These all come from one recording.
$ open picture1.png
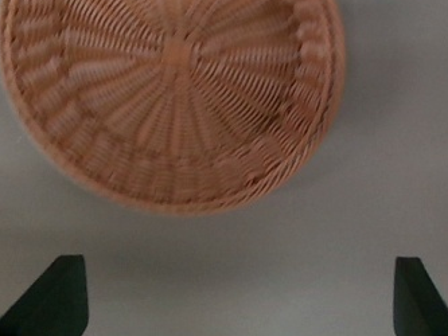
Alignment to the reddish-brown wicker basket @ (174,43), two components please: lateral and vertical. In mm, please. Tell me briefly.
I'd say 86 mm to the left and 48 mm up.

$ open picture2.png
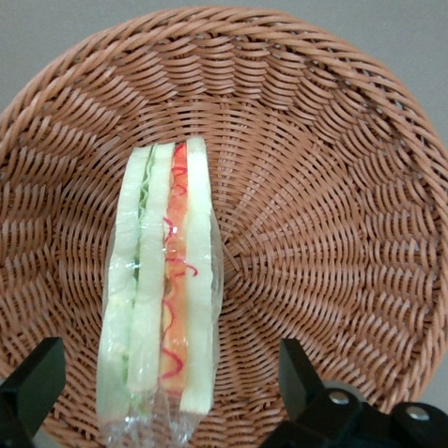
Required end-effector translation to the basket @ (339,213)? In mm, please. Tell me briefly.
105 mm to the right, 47 mm up and 89 mm forward from the fingertips.

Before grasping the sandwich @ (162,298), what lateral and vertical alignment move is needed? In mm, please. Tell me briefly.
The offset is 5 mm to the left and 21 mm up.

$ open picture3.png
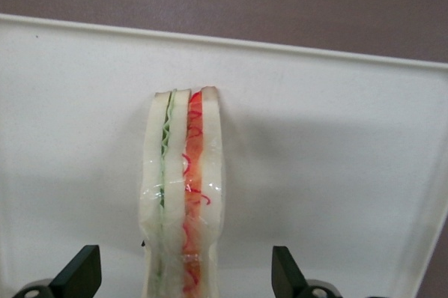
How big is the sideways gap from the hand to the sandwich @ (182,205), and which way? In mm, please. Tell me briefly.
Probably 4 mm to the left.

